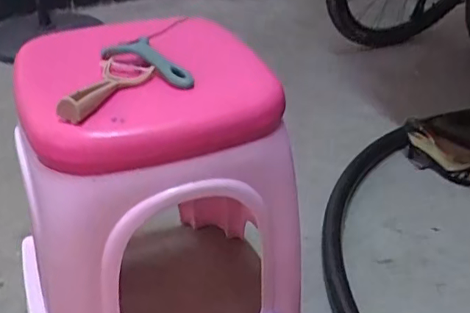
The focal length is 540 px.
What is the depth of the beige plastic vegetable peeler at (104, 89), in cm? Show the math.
Edges: (63, 121), (152, 66)
Actual size ≈ 11.4 cm
Size in the image = √((152 − 63)² + (121 − 66)²) = 105 px
Distance from the camera = focal length × actual size / size in the image = 540 × 11.4 / 105 = 58.6 cm
